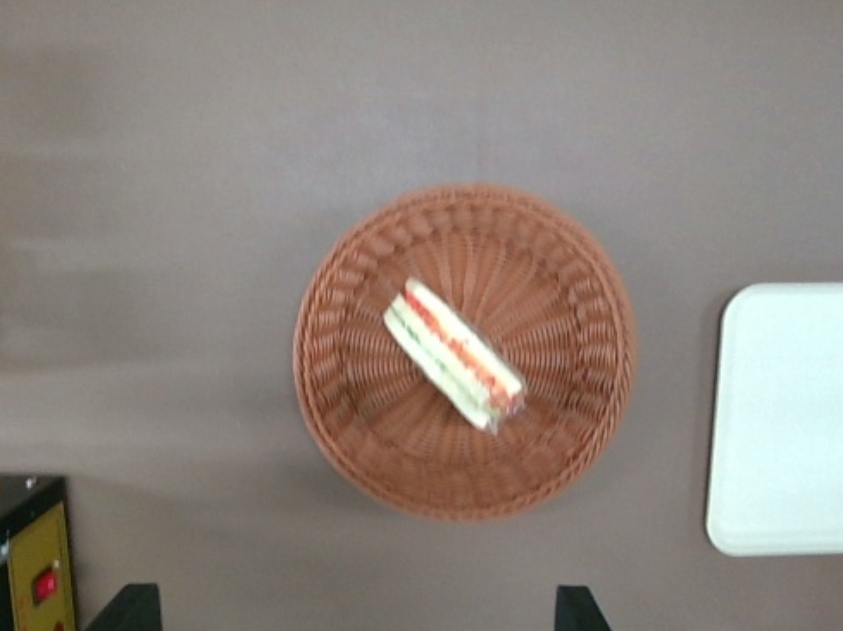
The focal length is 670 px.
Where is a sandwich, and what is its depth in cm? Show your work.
Position in the image: (455, 354)
Endpoints: (429, 378), (474, 333)
Size in pixels = √((474 - 429)² + (378 - 333)²) = 64 px
Real size ≈ 5.1 cm
Depth = focal length · real size / size in pixels = 670 · 5.1 / 64 = 53.4 cm
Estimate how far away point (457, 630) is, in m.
0.684
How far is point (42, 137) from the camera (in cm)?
58.8
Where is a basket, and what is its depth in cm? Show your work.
Position in the image: (357, 452)
Endpoints: (293, 352), (635, 352)
Size in pixels = 635 - 293 = 342 px
Real size ≈ 29.2 cm
Depth = focal length · real size / size in pixels = 670 · 29.2 / 342 = 57.2 cm
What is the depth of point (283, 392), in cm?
63.5
